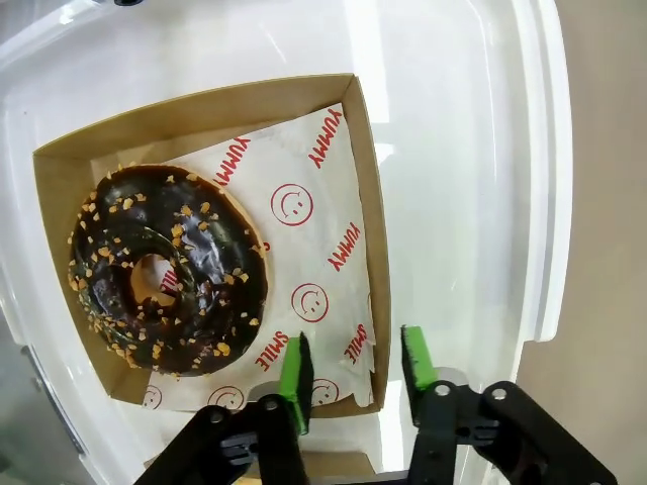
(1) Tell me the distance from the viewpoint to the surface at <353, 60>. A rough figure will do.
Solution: about 13 cm
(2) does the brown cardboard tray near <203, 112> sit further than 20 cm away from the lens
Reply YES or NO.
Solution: NO
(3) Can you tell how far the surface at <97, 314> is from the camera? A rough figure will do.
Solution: about 14 cm
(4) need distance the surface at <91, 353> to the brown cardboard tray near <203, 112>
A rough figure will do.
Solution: about 12 cm
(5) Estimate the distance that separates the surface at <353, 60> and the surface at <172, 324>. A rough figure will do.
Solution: about 13 cm
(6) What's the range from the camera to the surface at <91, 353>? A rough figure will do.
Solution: about 15 cm
